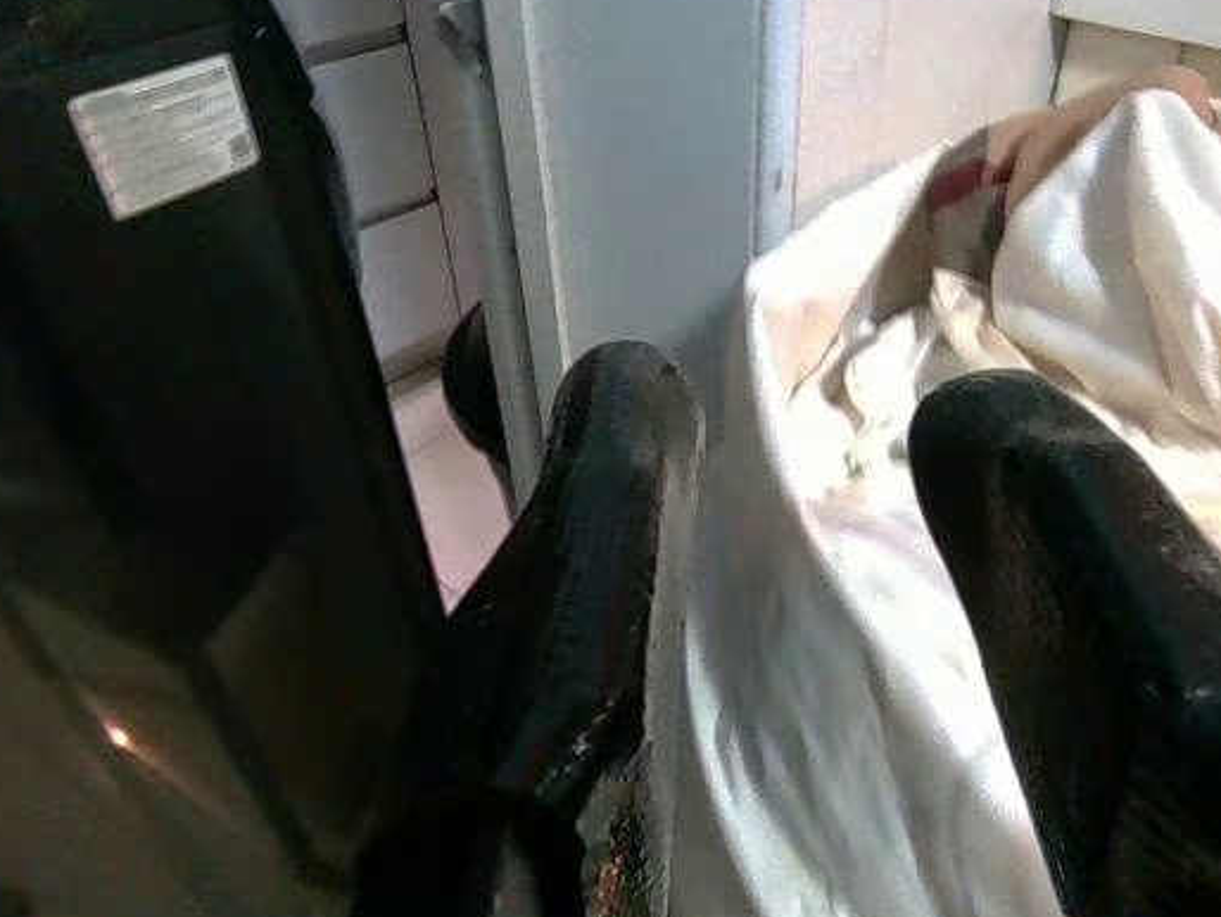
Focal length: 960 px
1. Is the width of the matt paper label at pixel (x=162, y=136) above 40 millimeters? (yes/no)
Yes
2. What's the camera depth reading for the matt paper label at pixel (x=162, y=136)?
371 millimeters
